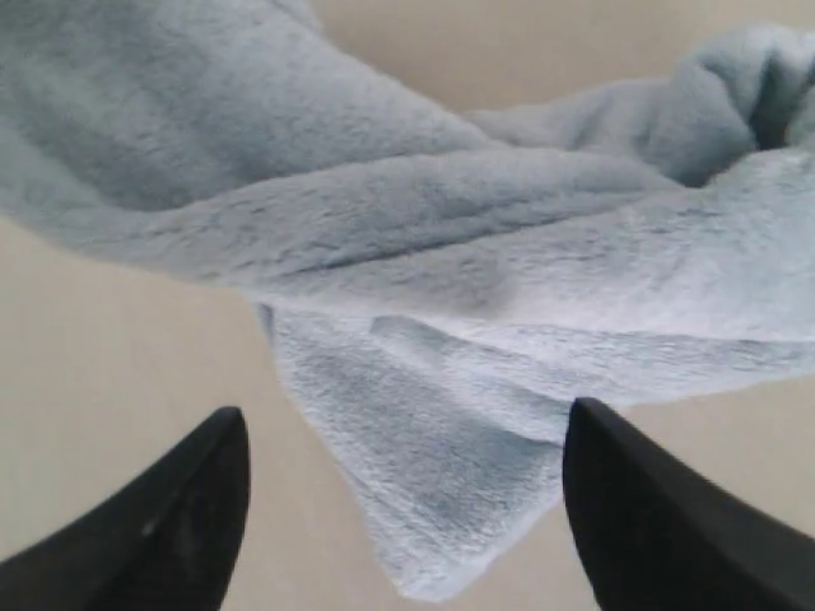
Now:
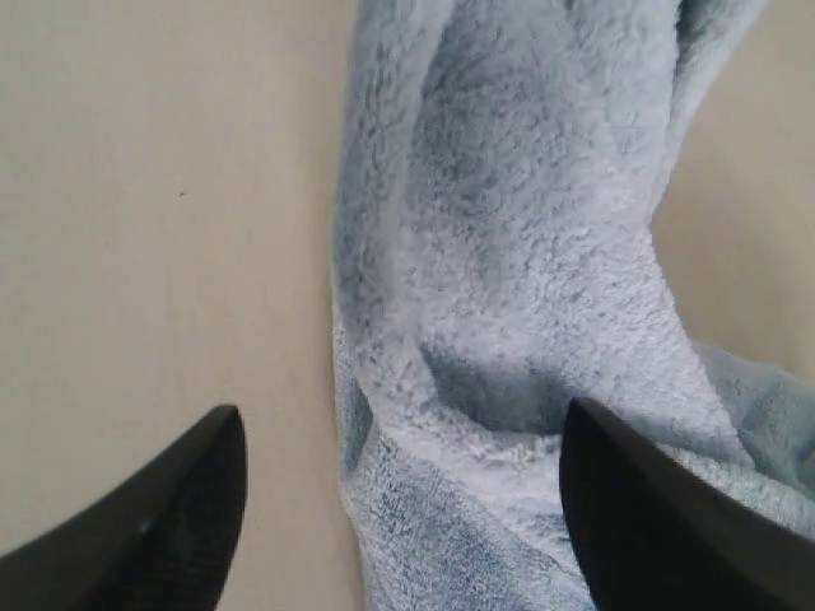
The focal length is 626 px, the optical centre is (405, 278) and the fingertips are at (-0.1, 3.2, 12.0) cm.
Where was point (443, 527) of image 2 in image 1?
[375, 380]
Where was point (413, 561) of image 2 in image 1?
[337, 415]
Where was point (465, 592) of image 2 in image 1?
[409, 425]
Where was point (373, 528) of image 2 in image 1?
[300, 403]
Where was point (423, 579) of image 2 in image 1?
[351, 426]
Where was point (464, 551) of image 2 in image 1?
[402, 393]
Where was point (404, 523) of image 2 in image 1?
[319, 387]
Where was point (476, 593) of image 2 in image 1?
[420, 423]
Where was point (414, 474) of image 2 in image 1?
[327, 346]
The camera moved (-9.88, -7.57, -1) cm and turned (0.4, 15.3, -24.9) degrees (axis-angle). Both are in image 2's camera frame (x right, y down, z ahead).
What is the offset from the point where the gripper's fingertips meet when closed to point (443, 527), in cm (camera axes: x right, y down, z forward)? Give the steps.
Same point in image 1: (375, 380)
Lens distortion: small
Without the rotation = (375, 380) rotated by (-0.4, -15.3, 24.9) degrees = (162, 330)
Disparity in x = 162 − 443 = -281 px
Pixels from centre = 162 − 405 = -243 px
Depth = (focal length × move right − pixels from centre × move ahead) ÷ disparity = (626 × (-9.88) − (-243) × (-1)) ÷ (-281) = (-6184.88 − 243) ÷ (-281) = -6427.88 ÷ (-281) = 22.9 cm
Right of the camera = (x − centre x) × depth ÷ focal length = (443 − 405) × 22.9 ÷ 626 = 1.4 cm
Down from the camera = (y − centre y) × depth ÷ focal length = (527 − 278) × 22.9 ÷ 626 = 9.1 cm
Offset = (right, down, depth) − fingertips = (1.4, 9.1, 22.9) − (-0.1, 3.2, 12.0) = (1.5, 5.9, 10.9) cm
Between the fingers? no
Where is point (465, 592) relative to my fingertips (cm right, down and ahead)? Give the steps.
Same point in image 1: (409, 425)
Lens distortion: small
Without the rotation = (409, 425) rotated by (-0.4, -15.3, 24.9) degrees = (175, 387)
Disparity in x = 175 − 465 = -290 px
Pixels from centre = 175 − 405 = -230 px
Depth = (focal length × move right − pixels from centre × move ahead) ÷ disparity = (626 × (-9.88) − (-230) × (-1)) ÷ (-290) = (-6184.88 − 230) ÷ (-290) = -6414.88 ÷ (-290) = 22.1 cm
Right of the camera = (x − centre x) × depth ÷ focal length = (465 − 405) × 22.1 ÷ 626 = 2.1 cm
Down from the camera = (y − centre y) × depth ÷ focal length = (592 − 278) × 22.1 ÷ 626 = 11.1 cm
Offset = (right, down, depth) − fingertips = (2.1, 11.1, 22.1) − (-0.1, 3.2, 12.0) = (2.2, 7.9, 10.1) cm
Between the fingers? no
